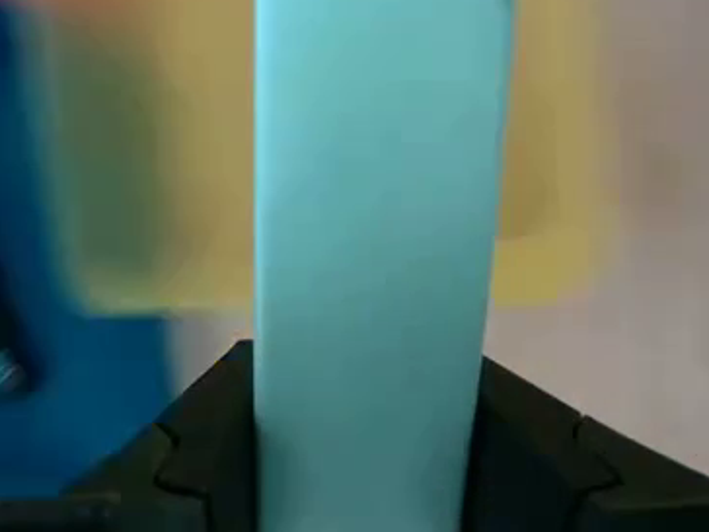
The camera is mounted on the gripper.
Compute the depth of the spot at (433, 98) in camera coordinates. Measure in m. 0.07 metres
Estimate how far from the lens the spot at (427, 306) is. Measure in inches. 3 inches
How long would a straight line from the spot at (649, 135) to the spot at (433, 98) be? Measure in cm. 18 centimetres
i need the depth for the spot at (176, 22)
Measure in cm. 27 centimetres
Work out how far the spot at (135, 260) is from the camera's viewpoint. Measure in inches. 10 inches
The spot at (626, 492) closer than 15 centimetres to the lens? yep
